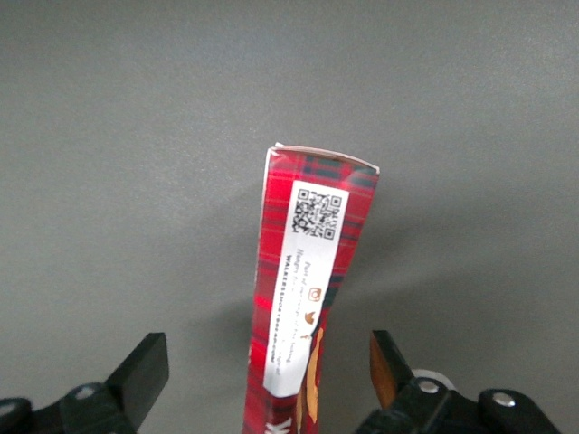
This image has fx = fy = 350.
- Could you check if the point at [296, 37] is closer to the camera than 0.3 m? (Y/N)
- Y
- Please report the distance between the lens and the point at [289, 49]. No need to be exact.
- roughly 21 cm
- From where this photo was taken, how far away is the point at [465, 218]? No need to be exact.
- roughly 22 cm
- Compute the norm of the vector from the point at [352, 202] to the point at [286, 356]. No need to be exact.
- roughly 6 cm
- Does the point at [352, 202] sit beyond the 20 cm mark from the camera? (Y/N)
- N
